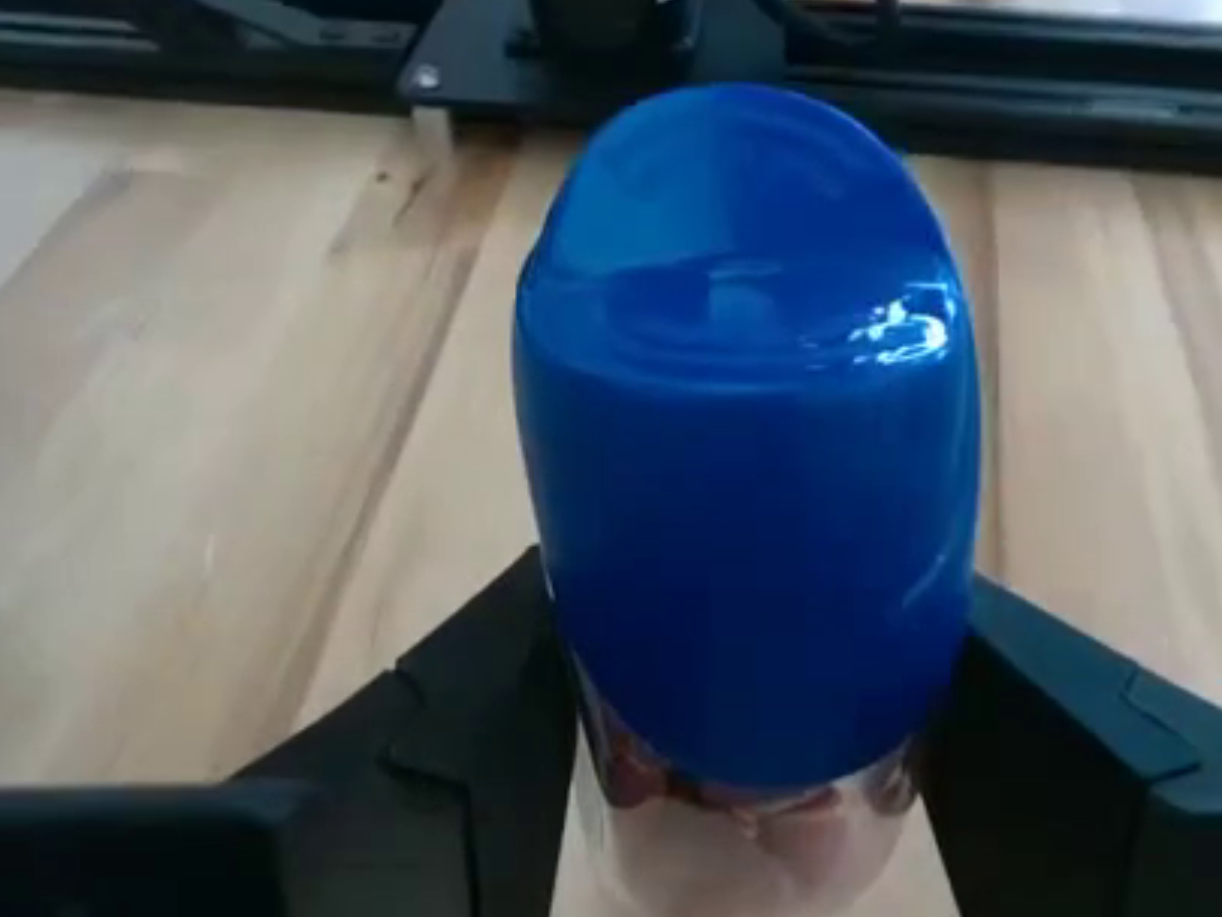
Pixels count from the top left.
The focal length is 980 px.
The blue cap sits 2.6 in from the camera.
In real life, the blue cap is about 2.3 in long.
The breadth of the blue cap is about 1.4 in.
